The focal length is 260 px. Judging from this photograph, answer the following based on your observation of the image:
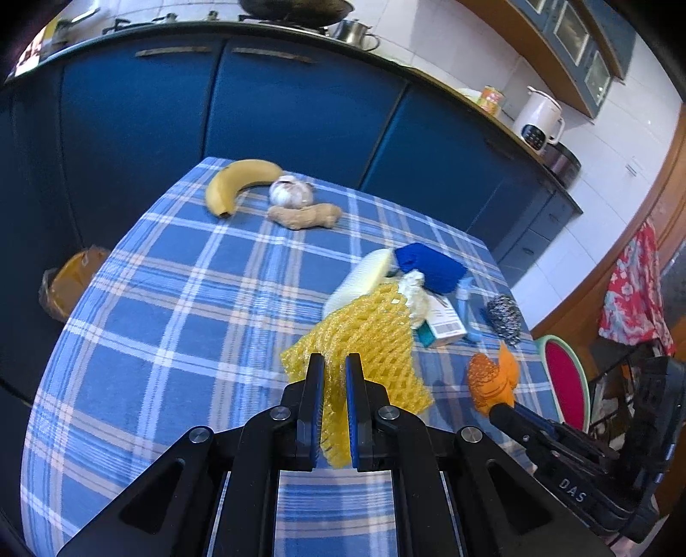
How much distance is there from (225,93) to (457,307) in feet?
1.754

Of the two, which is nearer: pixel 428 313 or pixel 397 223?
pixel 428 313

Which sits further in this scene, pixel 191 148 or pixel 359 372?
pixel 191 148

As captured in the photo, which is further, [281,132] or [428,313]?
[281,132]

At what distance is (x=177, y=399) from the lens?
0.140 meters

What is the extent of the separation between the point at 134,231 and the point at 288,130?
386 mm

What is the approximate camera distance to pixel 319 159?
1.769 feet

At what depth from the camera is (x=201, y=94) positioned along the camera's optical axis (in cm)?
34.5

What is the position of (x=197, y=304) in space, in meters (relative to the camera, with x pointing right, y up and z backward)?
(-0.112, -0.010, -0.192)

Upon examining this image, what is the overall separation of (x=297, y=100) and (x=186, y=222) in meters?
0.357

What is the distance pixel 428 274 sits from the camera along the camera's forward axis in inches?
9.79

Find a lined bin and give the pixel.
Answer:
[69, 280]

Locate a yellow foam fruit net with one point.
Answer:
(365,338)

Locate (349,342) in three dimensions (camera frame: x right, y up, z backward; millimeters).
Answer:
(6, -24, -126)

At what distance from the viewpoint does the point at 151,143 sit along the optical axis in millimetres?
379

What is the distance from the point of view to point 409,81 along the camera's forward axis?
42.1 cm

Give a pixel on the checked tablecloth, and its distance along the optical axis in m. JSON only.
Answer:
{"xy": [180, 308], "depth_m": 0.184}

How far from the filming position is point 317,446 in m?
0.070

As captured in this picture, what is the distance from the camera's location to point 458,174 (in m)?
0.648

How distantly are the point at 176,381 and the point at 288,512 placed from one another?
0.111m

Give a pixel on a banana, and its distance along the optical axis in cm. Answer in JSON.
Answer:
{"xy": [236, 182], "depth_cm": 28.8}
